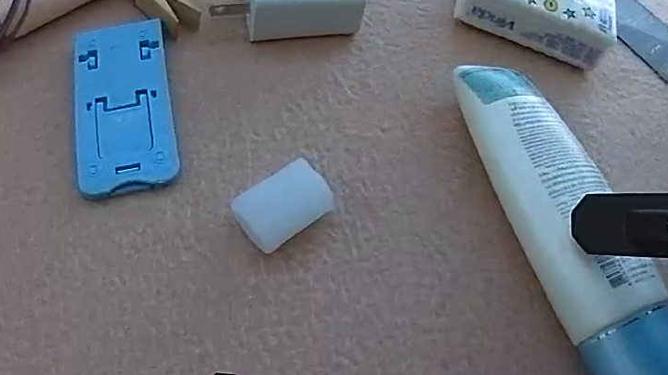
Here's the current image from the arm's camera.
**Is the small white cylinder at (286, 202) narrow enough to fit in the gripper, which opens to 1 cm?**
No

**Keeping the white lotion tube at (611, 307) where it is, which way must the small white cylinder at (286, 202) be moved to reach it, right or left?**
Right

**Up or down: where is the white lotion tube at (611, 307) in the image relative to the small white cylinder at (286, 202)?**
Down

